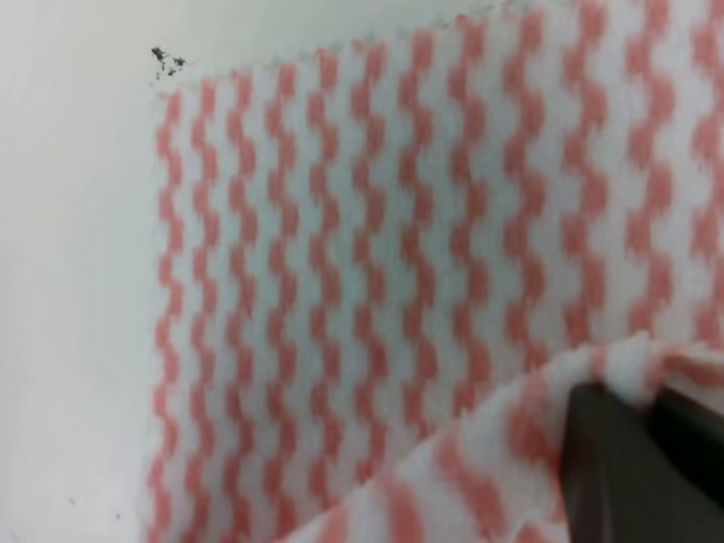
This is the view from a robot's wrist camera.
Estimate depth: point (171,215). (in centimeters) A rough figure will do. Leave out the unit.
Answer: 22
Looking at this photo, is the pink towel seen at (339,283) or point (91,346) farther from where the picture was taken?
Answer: point (91,346)
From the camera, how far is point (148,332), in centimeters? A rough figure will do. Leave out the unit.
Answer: 22
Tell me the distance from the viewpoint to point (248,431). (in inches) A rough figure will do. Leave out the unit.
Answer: 8
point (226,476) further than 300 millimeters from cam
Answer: no
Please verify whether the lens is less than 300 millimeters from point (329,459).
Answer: yes
